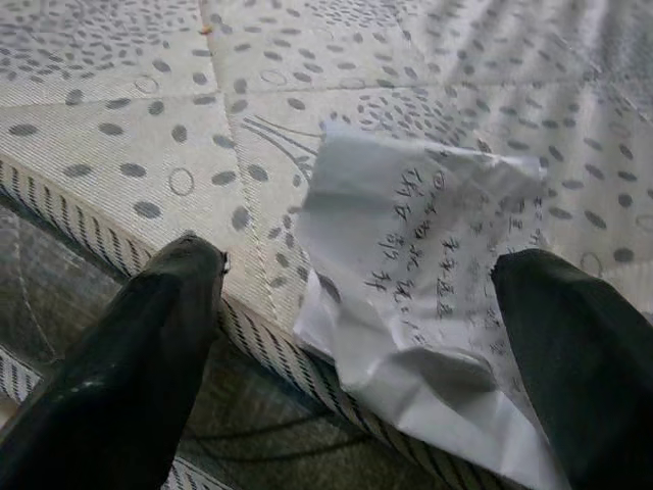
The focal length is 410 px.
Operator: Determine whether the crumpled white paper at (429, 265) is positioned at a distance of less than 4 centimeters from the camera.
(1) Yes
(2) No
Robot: 2
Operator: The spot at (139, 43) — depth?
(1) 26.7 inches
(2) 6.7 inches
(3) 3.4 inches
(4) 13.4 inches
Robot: 2
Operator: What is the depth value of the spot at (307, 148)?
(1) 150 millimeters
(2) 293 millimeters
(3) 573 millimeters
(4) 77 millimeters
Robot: 1
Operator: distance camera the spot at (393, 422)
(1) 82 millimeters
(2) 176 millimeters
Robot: 1
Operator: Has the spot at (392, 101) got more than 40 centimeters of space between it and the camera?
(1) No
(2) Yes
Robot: 1
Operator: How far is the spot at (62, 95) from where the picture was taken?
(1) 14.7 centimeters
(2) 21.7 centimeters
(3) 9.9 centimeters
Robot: 1
